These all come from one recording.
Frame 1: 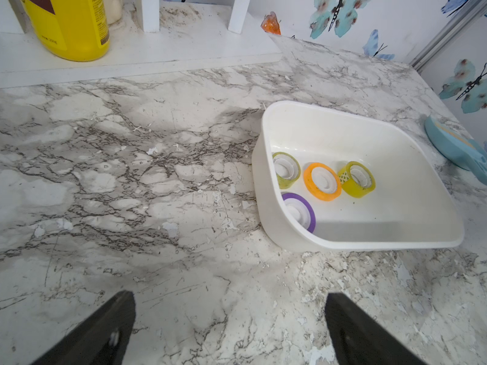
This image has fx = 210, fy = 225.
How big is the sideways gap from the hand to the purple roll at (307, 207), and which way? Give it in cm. Taken left-right from the claw, the purple roll at (307, 207) is located 9.4 cm to the right.
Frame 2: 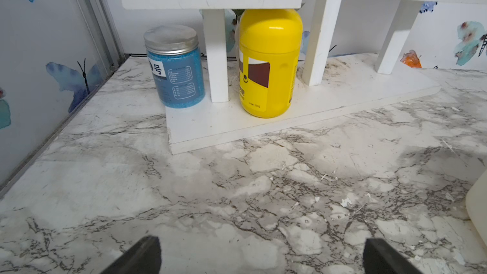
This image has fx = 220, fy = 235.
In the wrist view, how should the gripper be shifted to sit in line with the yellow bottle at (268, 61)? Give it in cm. Before approaching the yellow bottle at (268, 61), the arm must first move 0.8 cm to the right and 3.8 cm up.
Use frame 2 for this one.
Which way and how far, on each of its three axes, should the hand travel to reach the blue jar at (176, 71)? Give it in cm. I can touch the blue jar at (176, 71) with my fingertips by moving 10.1 cm to the left, 2.3 cm up and 19.6 cm forward.
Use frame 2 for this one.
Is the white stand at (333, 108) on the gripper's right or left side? The white stand at (333, 108) is positioned to the gripper's right.
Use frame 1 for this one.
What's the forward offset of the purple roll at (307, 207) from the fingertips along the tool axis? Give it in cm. Counting only the direction the gripper points, the purple roll at (307, 207) is ahead of the jaw tips by 14.7 cm.
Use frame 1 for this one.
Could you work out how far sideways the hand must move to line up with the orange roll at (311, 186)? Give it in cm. The horizontal offset in the image from the tool tip to the orange roll at (311, 186) is 10.5 cm to the right.
